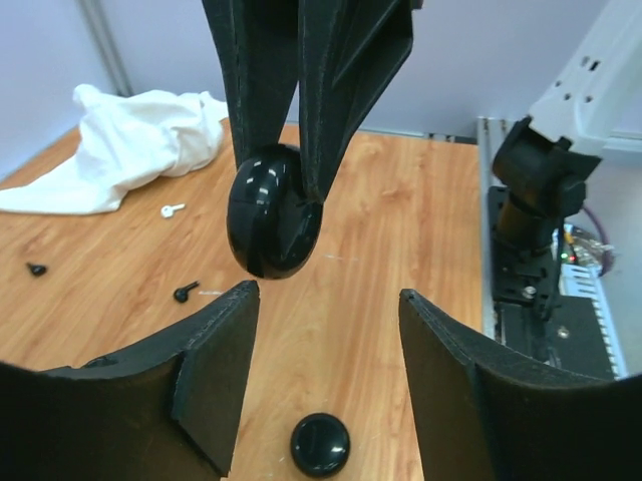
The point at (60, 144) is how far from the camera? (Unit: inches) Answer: 26.5
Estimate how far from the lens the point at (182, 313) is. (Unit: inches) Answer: 16.5
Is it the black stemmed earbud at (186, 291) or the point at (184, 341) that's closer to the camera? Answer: point at (184, 341)
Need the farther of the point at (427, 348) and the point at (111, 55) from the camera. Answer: point at (111, 55)
